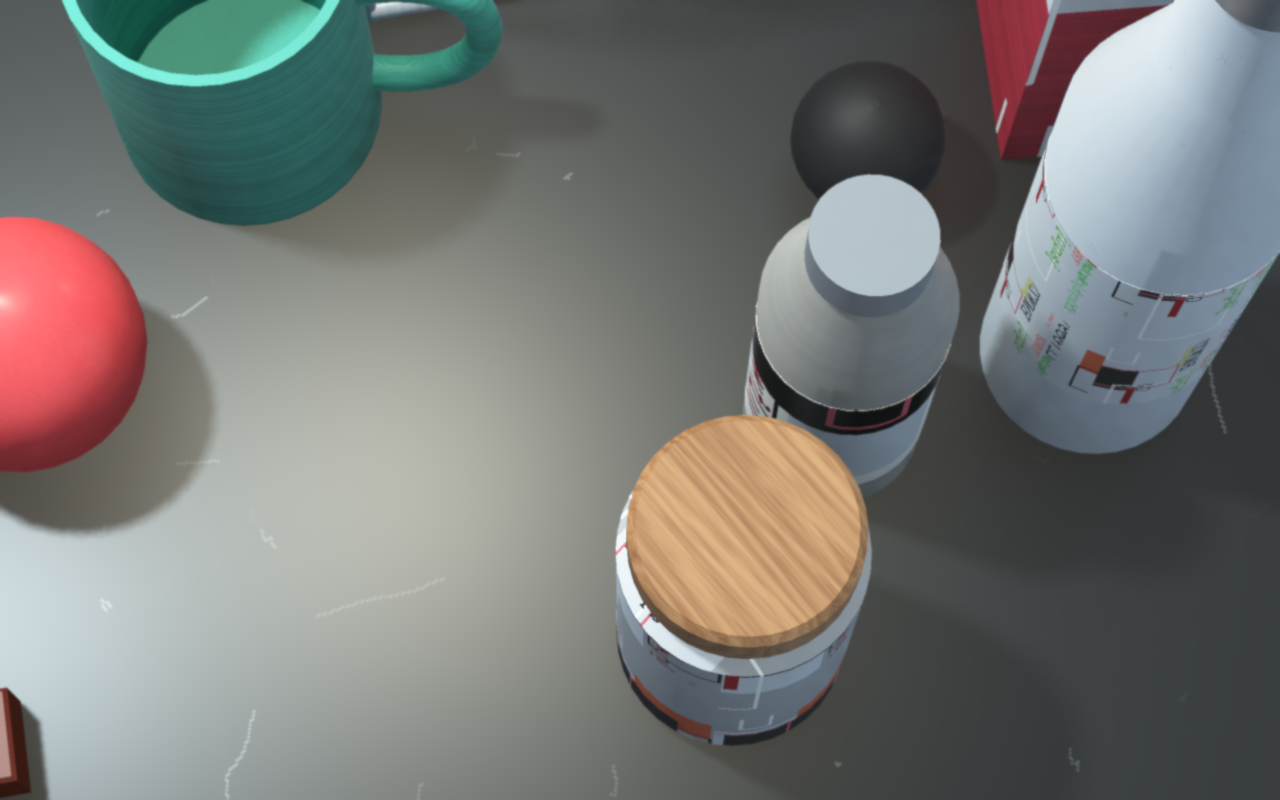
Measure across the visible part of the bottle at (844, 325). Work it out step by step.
Physical size ≈ 4.7 cm
Edge pixels: (758, 297), (944, 359)
Size in the image = √((944 - 758)² + (359 - 297)²) = 196 px
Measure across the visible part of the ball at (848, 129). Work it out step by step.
Physical size ≈ 4.2 cm
Edge pixels: (791, 133), (944, 124)
Size in the image = √((944 - 791)² + (133 - 124)²) = 153 px
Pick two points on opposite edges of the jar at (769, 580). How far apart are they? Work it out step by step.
Physical size ≈ 5.9 cm
Edge pixels: (616, 580), (868, 580)
Size in the image = 868 - 616 = 252 px
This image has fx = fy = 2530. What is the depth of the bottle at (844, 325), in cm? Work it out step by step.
Distance = focal length · physical size / size in the image = 2530 · 4.7 / 196 = 60.7 cm
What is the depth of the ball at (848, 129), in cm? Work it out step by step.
Distance = focal length · physical size / size in the image = 2530 · 4.2 / 153 = 69.5 cm
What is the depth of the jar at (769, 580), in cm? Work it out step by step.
Distance = focal length · physical size / size in the image = 2530 · 5.9 / 252 = 59.2 cm
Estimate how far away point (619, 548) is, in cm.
59.3
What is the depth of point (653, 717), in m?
0.664
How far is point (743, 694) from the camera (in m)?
0.601
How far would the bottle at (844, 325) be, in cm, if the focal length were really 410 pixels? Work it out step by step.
Distance = focal length · physical size / size in the image = 410 · 4.7 / 196 = 9.8 cm
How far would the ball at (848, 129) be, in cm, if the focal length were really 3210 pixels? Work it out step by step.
Distance = focal length · physical size / size in the image = 3210 · 4.2 / 153 = 88.1 cm
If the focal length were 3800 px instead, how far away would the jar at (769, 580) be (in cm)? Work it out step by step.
Distance = focal length · physical size / size in the image = 3800 · 5.9 / 252 = 89.0 cm
